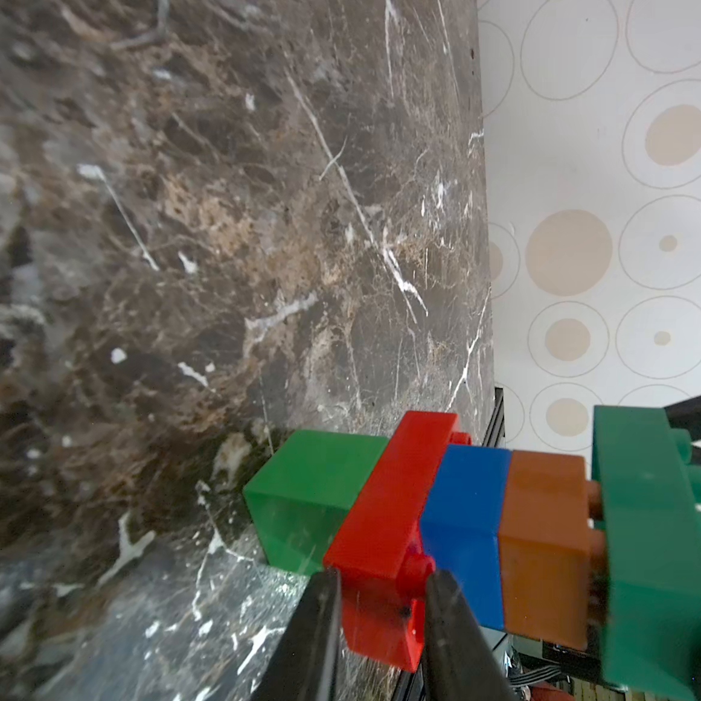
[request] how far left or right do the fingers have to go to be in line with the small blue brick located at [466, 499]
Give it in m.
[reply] right: 0.023 metres
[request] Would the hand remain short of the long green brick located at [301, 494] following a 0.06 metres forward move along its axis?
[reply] no
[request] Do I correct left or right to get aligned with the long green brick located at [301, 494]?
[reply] left
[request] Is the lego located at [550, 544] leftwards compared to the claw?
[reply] no
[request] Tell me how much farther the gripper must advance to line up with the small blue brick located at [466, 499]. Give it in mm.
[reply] 17 millimetres
